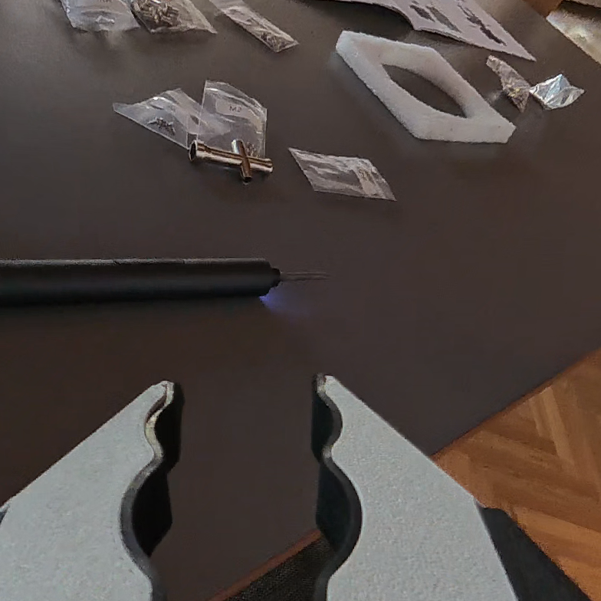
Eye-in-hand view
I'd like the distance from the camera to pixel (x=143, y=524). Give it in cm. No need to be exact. ~9 centimetres
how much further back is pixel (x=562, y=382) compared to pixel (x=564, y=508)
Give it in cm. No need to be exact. ~53 centimetres
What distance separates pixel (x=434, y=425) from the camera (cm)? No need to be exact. ~28 centimetres
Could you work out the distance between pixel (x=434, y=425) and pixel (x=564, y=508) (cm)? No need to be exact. ~195 centimetres
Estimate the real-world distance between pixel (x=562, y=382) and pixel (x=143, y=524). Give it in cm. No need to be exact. ~262 centimetres
